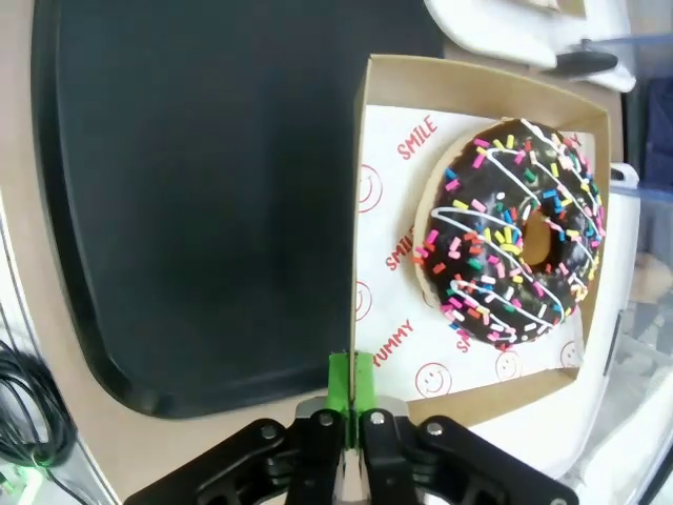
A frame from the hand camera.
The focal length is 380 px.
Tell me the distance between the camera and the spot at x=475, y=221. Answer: 12.7 centimetres
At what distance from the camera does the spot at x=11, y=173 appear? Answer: 17.7 centimetres
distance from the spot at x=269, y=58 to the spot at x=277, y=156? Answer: 5.9 centimetres
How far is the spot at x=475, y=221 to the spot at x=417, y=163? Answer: 3.6 centimetres
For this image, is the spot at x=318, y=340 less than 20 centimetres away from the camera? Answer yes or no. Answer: No
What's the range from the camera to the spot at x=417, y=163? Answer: 14.8 centimetres
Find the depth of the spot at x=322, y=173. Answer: 21.9 centimetres
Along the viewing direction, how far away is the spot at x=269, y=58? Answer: 19.7 centimetres
